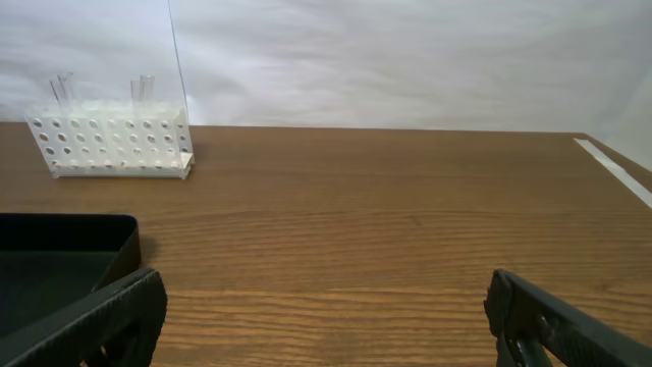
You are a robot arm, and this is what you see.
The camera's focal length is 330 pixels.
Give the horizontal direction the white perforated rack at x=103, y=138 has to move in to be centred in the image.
Right.
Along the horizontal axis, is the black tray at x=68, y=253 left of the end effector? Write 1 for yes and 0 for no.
1
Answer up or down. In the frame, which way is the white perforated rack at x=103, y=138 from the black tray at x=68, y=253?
Up.
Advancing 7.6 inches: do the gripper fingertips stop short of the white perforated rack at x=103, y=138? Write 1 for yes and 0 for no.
1
